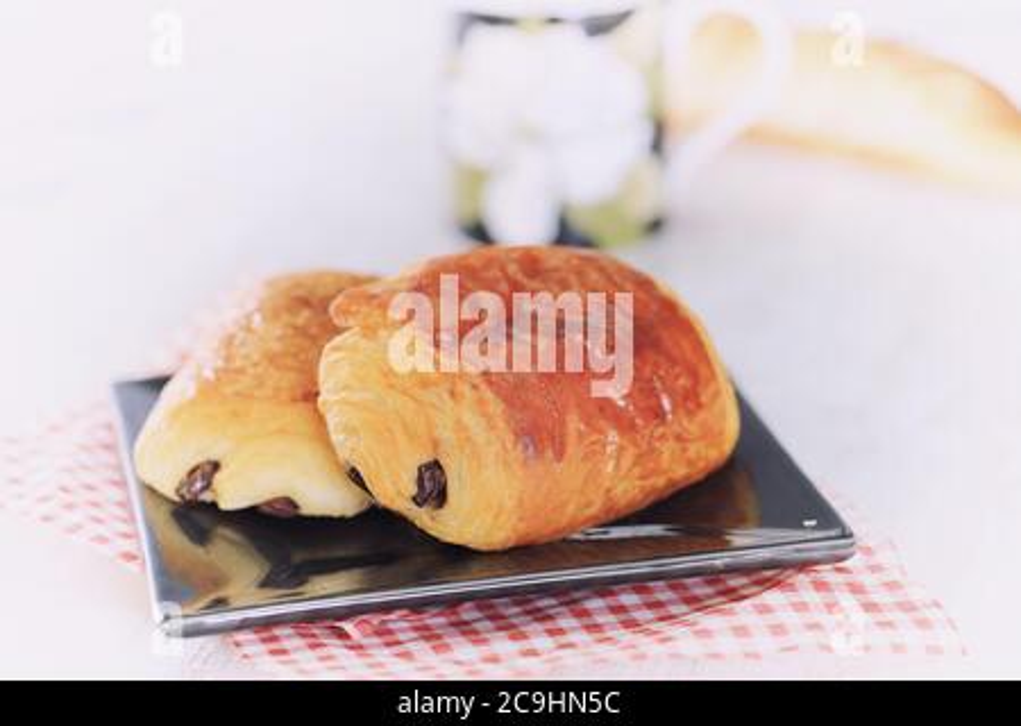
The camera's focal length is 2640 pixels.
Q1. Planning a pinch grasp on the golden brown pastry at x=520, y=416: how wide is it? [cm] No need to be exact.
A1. 8 cm

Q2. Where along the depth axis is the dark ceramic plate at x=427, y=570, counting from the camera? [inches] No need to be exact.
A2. Roughly 26 in from the viewpoint.

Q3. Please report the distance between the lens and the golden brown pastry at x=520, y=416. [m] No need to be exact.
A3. Somewhere near 0.66 m.

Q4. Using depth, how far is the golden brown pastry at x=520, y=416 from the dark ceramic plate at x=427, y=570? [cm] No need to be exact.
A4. Looks like 5 cm.

